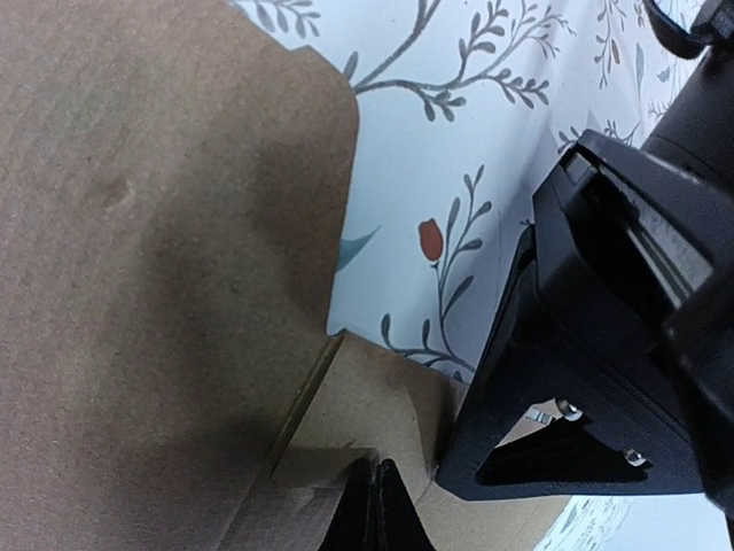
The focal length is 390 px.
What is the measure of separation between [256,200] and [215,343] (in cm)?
2.8

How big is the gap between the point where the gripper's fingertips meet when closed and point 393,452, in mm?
11

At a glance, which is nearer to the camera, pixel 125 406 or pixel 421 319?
pixel 125 406

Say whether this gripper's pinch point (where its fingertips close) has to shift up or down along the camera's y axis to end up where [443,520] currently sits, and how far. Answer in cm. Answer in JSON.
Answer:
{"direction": "down", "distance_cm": 4.0}

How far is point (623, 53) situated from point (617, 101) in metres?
0.028

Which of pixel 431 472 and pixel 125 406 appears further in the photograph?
pixel 431 472

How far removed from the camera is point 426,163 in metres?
0.087

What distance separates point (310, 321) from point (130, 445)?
0.153 feet

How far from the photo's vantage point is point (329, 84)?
71 millimetres

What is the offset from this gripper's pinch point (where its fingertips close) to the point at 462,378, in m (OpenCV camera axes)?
(0.026, -0.022, 0.017)

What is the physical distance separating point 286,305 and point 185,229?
2.5 centimetres

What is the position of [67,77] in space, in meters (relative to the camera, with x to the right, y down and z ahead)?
(-0.050, -0.032, 0.045)

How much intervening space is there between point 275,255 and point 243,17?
4.6 centimetres

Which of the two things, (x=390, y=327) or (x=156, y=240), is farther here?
(x=390, y=327)

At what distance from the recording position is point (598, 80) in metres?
0.123

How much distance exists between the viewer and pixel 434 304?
9.7 centimetres

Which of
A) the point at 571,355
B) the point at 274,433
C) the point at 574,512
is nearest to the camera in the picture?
the point at 571,355

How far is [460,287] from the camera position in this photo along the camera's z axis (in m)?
0.101

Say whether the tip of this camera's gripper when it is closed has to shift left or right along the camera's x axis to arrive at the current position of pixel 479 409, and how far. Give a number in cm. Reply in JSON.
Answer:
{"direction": "right", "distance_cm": 2.2}

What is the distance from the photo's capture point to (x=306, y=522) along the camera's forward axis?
0.091m

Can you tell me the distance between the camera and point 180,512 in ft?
0.234

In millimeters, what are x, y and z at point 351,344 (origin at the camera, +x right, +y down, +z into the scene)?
(-4, 16, 86)

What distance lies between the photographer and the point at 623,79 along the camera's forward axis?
0.443 ft

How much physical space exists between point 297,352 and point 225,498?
1.60 inches

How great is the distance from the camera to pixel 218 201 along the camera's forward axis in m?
0.065

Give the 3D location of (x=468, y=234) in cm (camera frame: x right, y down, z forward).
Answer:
(2.6, -1.0, 9.9)

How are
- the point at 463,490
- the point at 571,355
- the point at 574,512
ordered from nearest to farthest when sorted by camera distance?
the point at 571,355, the point at 463,490, the point at 574,512
